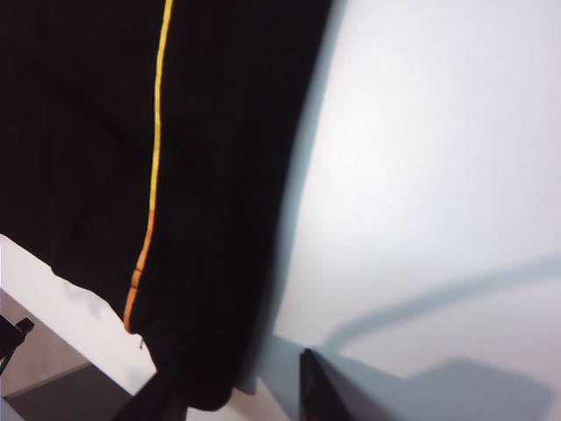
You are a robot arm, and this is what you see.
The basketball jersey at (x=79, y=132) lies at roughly 0.132m from the camera.
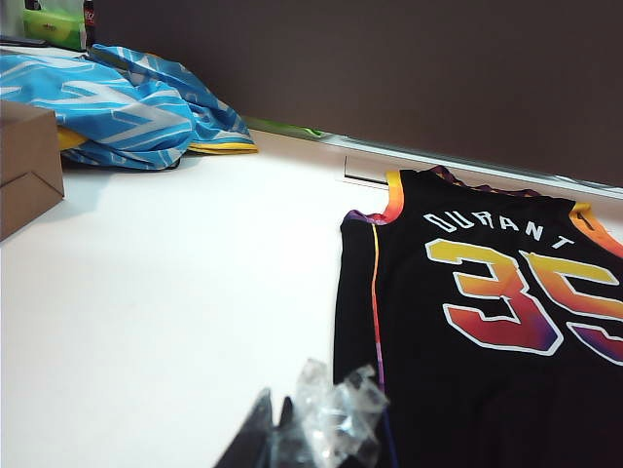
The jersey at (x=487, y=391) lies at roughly 0.315m from the camera.
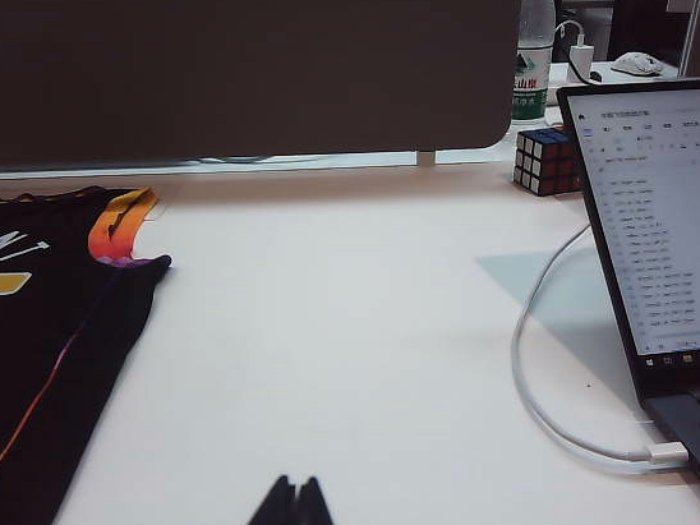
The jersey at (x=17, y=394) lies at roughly 0.353m from the camera.
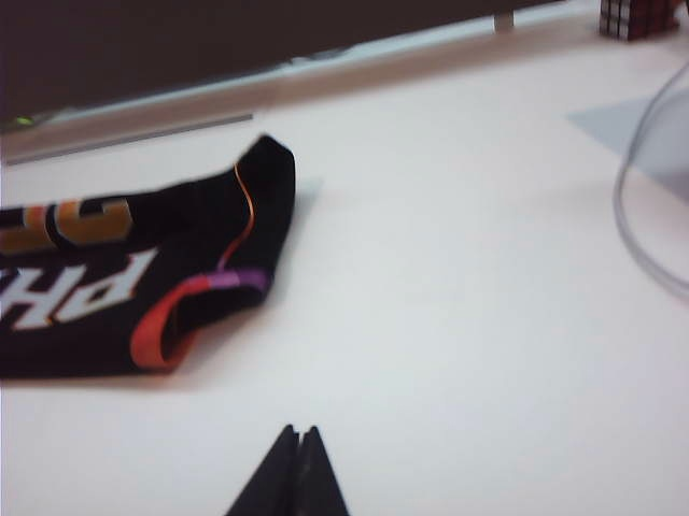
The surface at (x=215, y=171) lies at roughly 0.512m from the camera.
